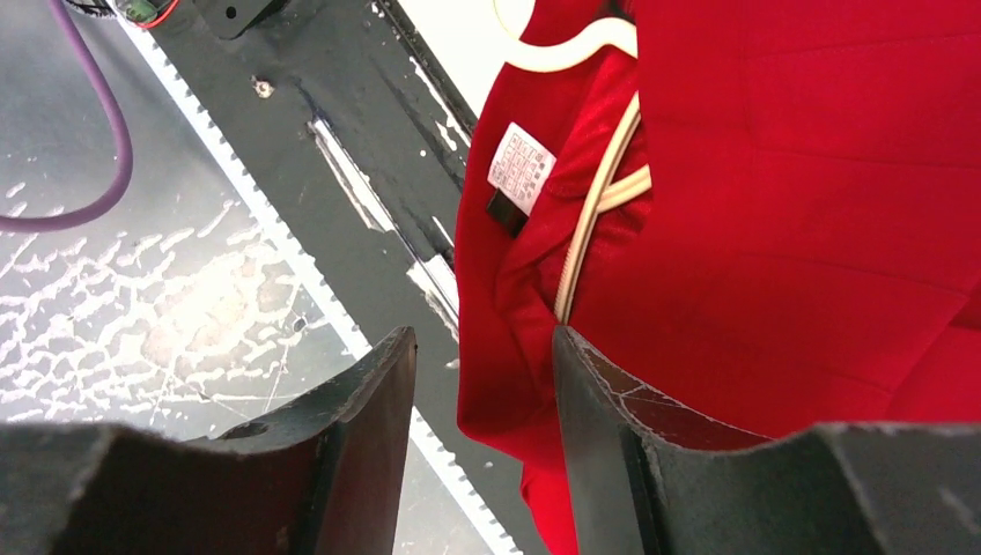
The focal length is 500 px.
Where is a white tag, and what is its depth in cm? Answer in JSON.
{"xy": [522, 164], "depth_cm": 22.9}
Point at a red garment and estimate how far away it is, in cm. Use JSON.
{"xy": [777, 294], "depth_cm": 20.2}
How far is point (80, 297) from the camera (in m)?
0.323
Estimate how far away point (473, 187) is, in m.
0.216
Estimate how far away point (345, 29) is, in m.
0.260
